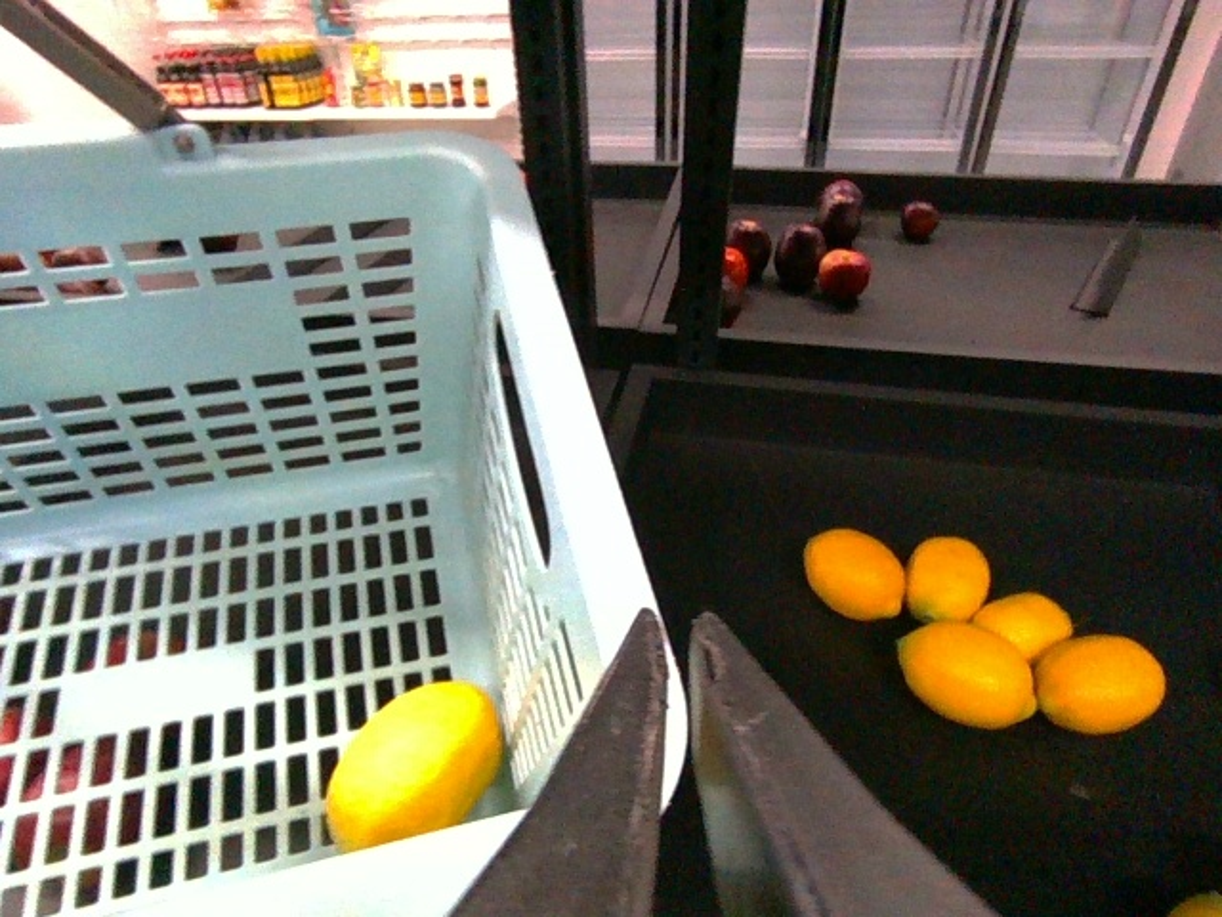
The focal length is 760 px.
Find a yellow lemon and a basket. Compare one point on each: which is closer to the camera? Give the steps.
Yellow lemon: at (854, 572), depth ≈ 62.3 cm
Basket: at (308, 486), depth ≈ 42.3 cm
Depths: 42.3 < 62.3
Answer: basket
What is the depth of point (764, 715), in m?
0.077
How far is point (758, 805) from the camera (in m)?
0.067
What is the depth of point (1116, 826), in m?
0.479
